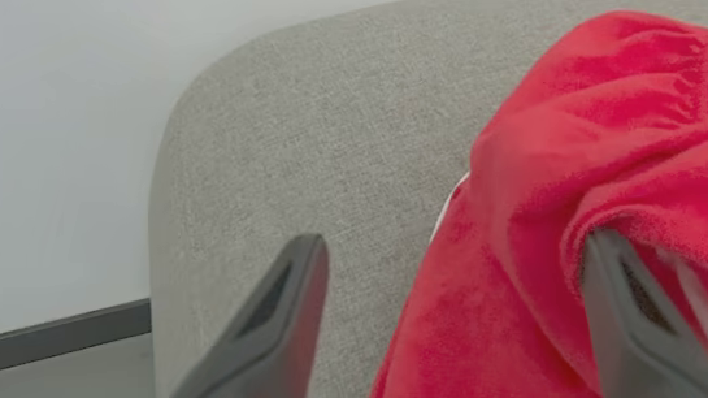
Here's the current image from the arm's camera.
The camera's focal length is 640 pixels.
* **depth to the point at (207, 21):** 0.433 m
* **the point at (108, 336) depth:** 0.574 m
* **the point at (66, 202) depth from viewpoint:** 0.543 m
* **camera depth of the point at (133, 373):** 0.546 m
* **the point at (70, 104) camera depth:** 0.471 m
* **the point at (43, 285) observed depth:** 0.610 m
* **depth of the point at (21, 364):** 0.557 m
